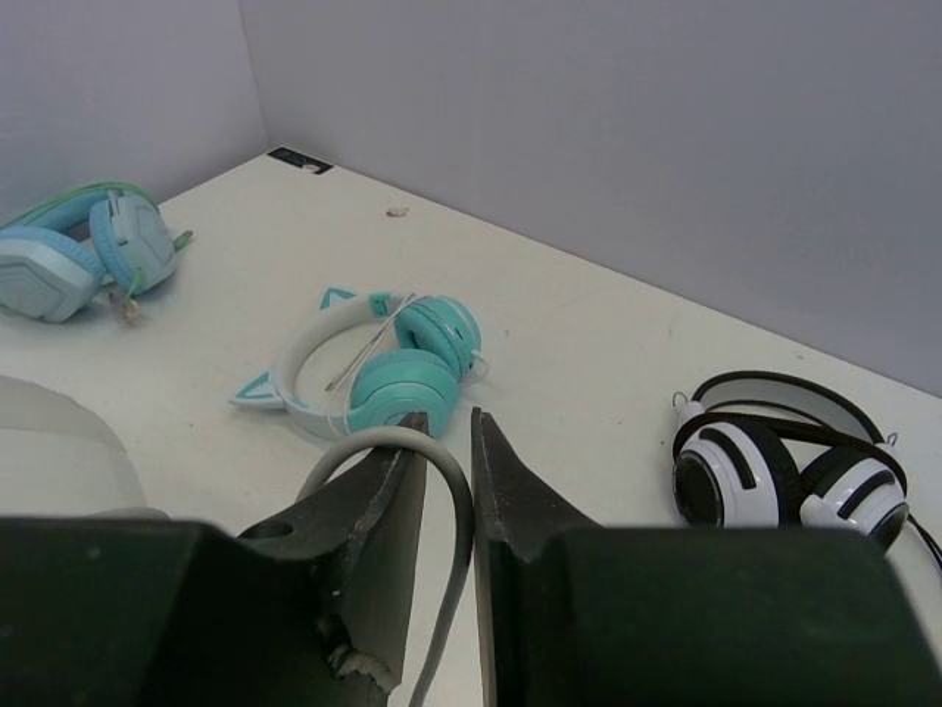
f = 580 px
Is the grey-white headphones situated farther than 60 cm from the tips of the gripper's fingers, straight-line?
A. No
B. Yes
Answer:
A.
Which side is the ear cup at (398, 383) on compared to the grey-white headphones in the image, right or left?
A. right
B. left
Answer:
B.
